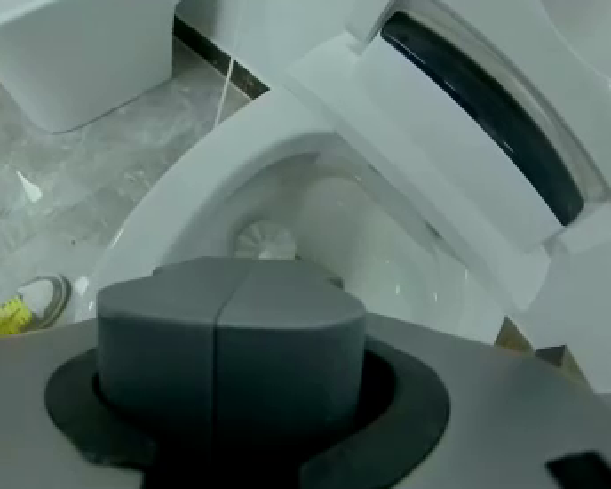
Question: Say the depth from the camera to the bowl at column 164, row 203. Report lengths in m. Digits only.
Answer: 0.209

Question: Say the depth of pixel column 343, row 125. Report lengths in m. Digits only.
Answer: 0.282

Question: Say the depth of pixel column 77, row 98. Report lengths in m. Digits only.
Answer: 0.449

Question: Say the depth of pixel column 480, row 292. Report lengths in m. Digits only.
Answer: 0.315

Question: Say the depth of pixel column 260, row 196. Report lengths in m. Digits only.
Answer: 0.362

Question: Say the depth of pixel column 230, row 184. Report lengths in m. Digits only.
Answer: 0.246

